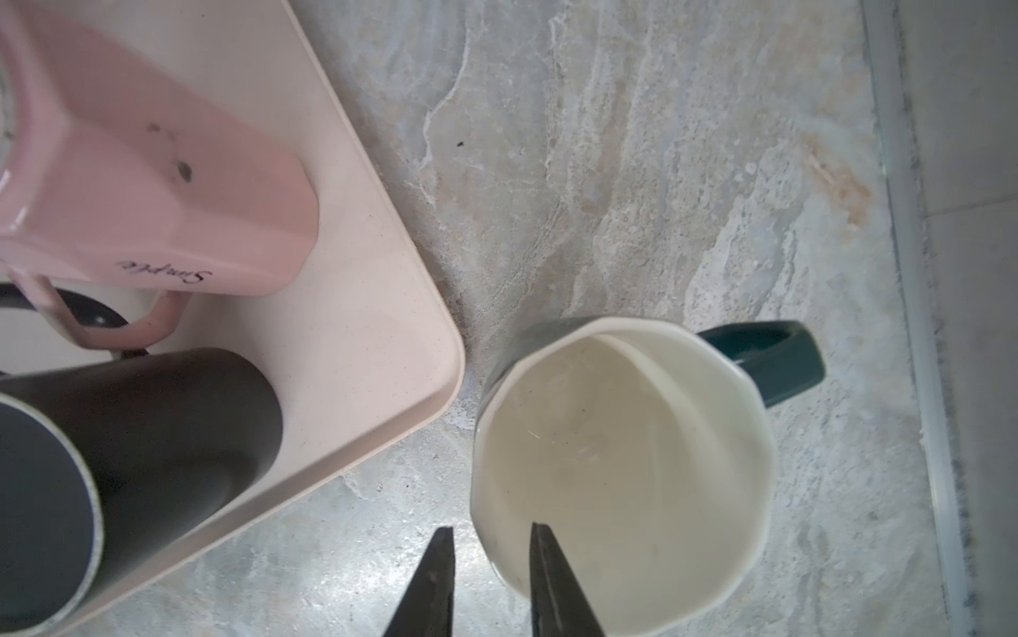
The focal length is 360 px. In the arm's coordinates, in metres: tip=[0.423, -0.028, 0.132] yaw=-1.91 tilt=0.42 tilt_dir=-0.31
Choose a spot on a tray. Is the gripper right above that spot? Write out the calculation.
Tray: at (385, 309)
Where the gripper would land: (495, 541)
Gap right in the picture ≈ -0.067 m
Gap up in the picture ≈ 0.061 m
Picture right, in the arm's axes = (cos(yaw), sin(yaw)) = (cos(-1.91), sin(-1.91)) = (-0.333, -0.943)
Picture up, in the arm's axes = (-sin(yaw), cos(yaw)) = (0.943, -0.333)
Move = gap right × picture right + gap up × picture up = -0.067 × (-0.333, -0.943) + 0.061 × (0.943, -0.333) = (0.080, 0.043) m
Goal = tip + move = (0.423, -0.028) + (0.080, 0.043) = (0.503, 0.015) m
Distance to move = √(0.080² + 0.043²) = 0.091 m
Lined up (within 0.02 m)? 0.091 ≥ 0.02, so no
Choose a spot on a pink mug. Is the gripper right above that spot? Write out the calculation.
Pink mug: at (155, 194)
Where the gripper would land: (495, 541)
Gap right in the picture ≈ -0.110 m
Gap up in the picture ≈ 0.093 m
Picture right, in the arm's axes = (cos(yaw), sin(yaw)) = (cos(-1.91), sin(-1.91)) = (-0.333, -0.943)
Picture up, in the arm's axes = (-sin(yaw), cos(yaw)) = (0.943, -0.333)
Move = gap right × picture right + gap up × picture up = -0.110 × (-0.333, -0.943) + 0.093 × (0.943, -0.333) = (0.124, 0.073) m
Goal = tip + move = (0.423, -0.028) + (0.124, 0.073) = (0.547, 0.045) m
Distance to move = √(0.124² + 0.073²) = 0.144 m
Lined up (within 0.02 m)? 0.144 ≥ 0.02, so no
